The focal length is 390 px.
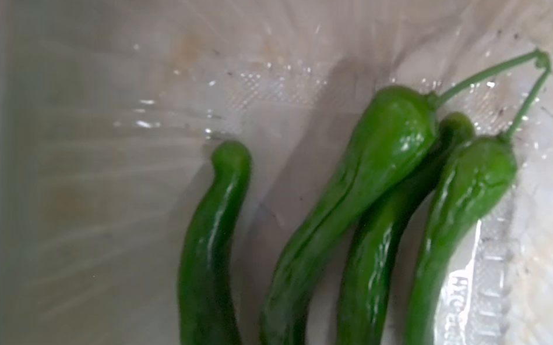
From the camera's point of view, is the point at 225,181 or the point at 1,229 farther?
the point at 1,229

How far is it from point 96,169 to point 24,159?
21 millimetres

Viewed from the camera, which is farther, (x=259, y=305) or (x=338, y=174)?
(x=259, y=305)

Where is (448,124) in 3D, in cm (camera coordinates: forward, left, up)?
(10.7, -5.1, 1.3)

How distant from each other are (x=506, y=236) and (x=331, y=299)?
59 millimetres

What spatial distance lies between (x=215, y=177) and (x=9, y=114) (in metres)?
0.064

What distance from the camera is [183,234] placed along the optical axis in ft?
0.435

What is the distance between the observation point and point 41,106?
0.137 m

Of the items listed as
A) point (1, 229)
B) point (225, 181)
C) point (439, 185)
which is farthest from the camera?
point (1, 229)

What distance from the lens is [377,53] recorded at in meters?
0.114

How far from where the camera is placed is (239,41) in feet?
0.401

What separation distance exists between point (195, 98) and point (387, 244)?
7.0 centimetres

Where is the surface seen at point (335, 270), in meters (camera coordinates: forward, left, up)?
(0.123, -0.019, -0.029)

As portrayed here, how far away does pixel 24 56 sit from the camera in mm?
136

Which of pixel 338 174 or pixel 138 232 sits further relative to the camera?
pixel 138 232

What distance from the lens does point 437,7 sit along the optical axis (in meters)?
0.109

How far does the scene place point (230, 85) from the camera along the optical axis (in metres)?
0.124

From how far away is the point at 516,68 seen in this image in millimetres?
105

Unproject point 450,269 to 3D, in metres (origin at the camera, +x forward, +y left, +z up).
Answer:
(0.116, -0.055, -0.029)

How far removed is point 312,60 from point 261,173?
0.036 meters

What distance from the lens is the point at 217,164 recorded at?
123mm

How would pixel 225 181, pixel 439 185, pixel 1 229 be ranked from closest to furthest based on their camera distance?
pixel 439 185
pixel 225 181
pixel 1 229

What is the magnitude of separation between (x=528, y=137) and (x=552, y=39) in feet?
0.096
